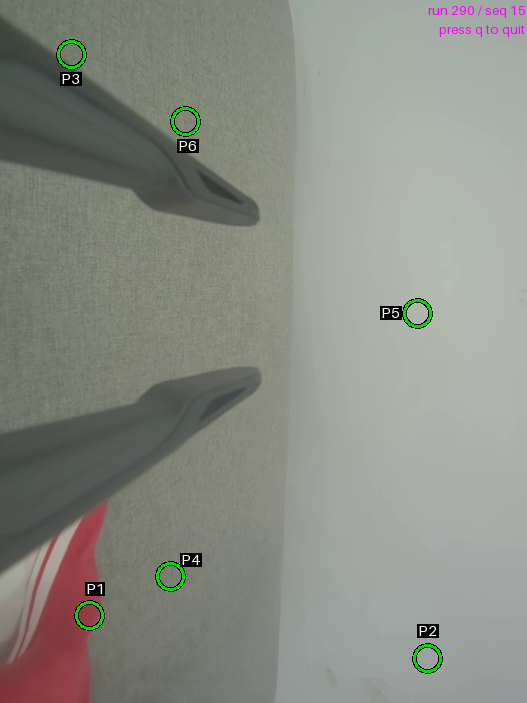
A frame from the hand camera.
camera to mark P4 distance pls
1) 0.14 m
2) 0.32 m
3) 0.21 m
2

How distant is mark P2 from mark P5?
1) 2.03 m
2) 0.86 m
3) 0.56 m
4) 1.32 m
3

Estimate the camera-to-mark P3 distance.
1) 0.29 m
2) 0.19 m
2

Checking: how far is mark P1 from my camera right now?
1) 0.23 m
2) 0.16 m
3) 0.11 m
1

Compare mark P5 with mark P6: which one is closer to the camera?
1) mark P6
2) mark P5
1

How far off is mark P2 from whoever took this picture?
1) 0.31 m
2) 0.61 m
2

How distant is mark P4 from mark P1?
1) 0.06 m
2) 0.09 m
2

